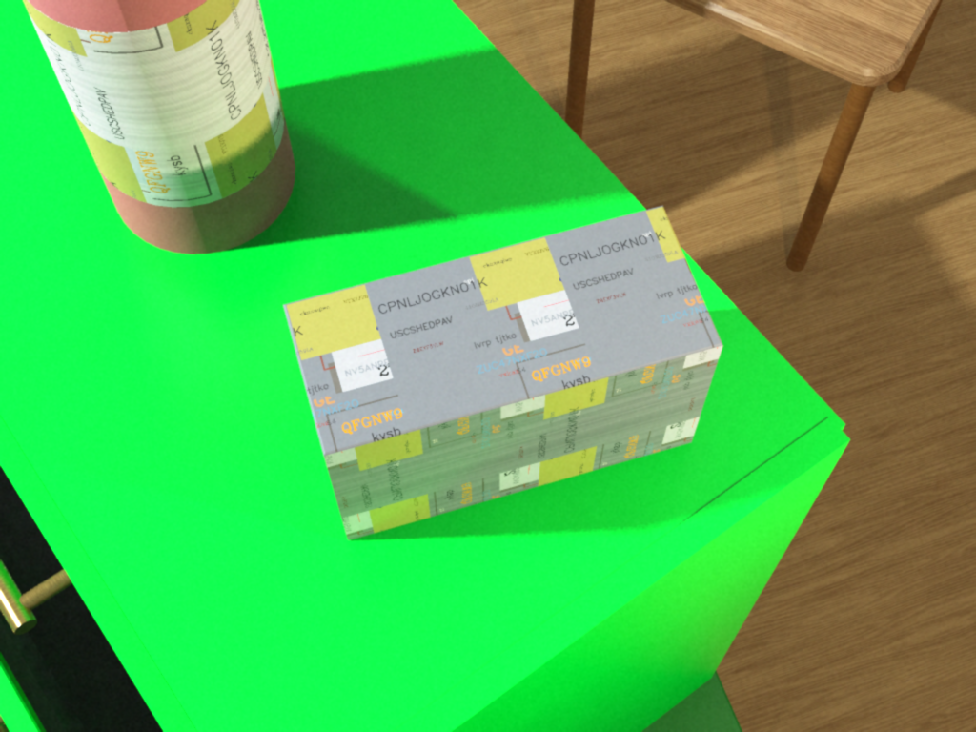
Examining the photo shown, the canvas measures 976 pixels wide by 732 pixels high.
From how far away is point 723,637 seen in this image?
84.0 centimetres

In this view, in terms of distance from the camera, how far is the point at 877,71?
160.4 cm

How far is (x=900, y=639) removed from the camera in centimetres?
176.4

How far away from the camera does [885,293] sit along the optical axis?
2.00 metres

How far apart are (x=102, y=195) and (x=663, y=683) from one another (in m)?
0.44

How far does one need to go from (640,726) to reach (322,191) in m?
0.47

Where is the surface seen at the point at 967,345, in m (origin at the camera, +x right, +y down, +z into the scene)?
(0.688, -0.029, 1.956)

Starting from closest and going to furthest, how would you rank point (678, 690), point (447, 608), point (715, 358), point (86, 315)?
point (715, 358), point (447, 608), point (86, 315), point (678, 690)

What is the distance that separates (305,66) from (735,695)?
125.8 centimetres

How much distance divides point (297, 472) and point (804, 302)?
59.42 inches

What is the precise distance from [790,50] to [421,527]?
3.982 ft

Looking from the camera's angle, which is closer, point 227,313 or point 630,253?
point 630,253

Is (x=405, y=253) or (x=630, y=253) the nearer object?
(x=630, y=253)

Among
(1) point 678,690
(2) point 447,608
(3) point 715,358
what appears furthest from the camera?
(1) point 678,690

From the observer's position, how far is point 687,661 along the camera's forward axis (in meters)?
0.82

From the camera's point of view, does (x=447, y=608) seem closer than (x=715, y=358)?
No

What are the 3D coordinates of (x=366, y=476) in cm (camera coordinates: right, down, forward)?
(-4.6, 4.2, 51.9)

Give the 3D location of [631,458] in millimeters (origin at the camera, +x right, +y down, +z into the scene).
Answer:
(62, 40, 588)

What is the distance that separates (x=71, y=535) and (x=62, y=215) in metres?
0.16

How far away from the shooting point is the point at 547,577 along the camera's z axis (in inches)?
22.28

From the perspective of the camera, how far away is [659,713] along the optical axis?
36.88 inches

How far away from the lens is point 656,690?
83.4 centimetres

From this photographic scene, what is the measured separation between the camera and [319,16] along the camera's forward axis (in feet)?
2.30
